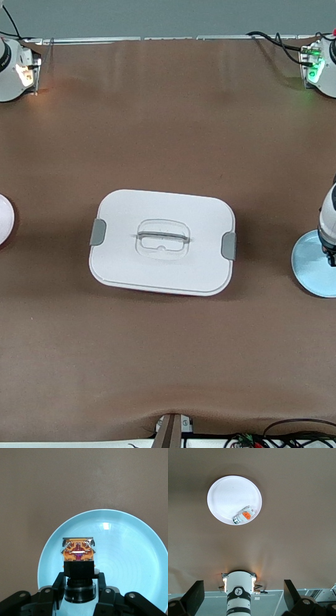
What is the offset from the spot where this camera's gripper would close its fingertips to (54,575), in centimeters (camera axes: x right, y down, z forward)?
(-4.1, 0.1, 3.9)

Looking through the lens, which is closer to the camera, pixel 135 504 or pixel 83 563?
pixel 83 563

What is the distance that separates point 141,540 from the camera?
19.8 cm

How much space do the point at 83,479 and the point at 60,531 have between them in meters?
0.095

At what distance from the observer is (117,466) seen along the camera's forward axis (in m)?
0.220

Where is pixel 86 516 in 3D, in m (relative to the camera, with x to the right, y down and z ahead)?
(0.003, -0.022, 0.199)

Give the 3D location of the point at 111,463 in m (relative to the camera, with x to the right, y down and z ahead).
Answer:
(0.045, -0.112, 0.221)

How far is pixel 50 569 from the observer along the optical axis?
0.202 m

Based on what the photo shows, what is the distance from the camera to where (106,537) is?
205mm

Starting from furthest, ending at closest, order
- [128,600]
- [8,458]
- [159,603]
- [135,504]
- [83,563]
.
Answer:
[8,458]
[135,504]
[159,603]
[83,563]
[128,600]

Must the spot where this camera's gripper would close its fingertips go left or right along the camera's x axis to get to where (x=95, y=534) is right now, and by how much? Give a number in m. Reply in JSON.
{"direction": "right", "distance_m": 0.022}

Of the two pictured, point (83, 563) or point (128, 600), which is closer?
point (128, 600)

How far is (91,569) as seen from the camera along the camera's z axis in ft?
0.451

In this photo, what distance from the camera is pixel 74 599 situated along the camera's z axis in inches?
5.26

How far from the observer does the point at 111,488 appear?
0.217 meters

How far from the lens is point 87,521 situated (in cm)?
20.4

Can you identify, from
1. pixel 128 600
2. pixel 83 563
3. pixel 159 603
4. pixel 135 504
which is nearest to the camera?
pixel 128 600

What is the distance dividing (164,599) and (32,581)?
19.2 centimetres

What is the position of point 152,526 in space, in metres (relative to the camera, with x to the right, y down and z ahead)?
(0.105, -0.009, 0.205)

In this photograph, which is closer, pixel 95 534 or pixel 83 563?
pixel 83 563

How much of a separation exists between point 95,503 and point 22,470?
13.6cm

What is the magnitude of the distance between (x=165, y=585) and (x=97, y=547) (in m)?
0.109

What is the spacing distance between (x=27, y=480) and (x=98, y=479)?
0.118 m

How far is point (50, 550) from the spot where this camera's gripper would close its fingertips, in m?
0.069

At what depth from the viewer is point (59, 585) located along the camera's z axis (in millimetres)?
131

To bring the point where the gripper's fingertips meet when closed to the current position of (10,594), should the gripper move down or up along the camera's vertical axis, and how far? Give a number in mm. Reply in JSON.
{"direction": "down", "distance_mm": 32}

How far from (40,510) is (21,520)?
3.3cm
